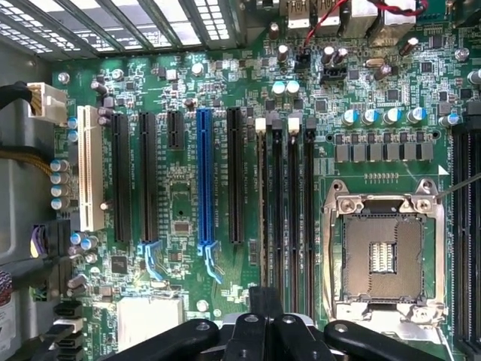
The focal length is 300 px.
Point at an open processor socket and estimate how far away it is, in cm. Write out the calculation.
Position in the image: (384, 256)
Opposite edges: (323, 262), (444, 260)
Size in pixels = √((444 - 323)² + (262 - 260)²) = 121 px
Actual size ≈ 7.7 cm
Depth = focal length · actual size / size in pixels = 300 · 7.7 / 121 = 19.1 cm
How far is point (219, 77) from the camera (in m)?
0.205
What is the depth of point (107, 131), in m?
0.213
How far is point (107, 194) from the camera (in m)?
0.214
